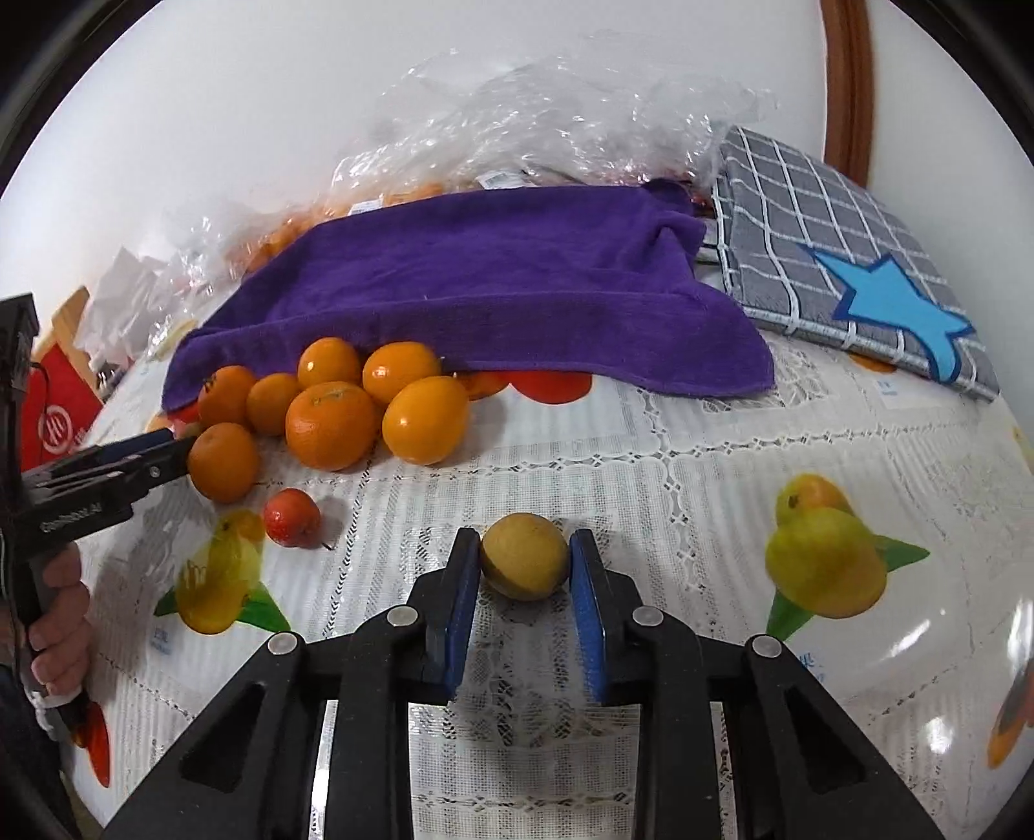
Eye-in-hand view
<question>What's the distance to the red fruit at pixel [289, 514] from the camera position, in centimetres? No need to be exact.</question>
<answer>Around 13 centimetres.</answer>
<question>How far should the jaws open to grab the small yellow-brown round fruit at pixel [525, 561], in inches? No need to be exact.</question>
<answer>Around 1 inch.</answer>
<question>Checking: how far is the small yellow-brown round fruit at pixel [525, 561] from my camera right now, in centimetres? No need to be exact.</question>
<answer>Around 10 centimetres.</answer>
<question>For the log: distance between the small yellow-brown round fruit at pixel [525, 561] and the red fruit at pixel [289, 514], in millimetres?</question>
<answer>Around 91 millimetres.</answer>
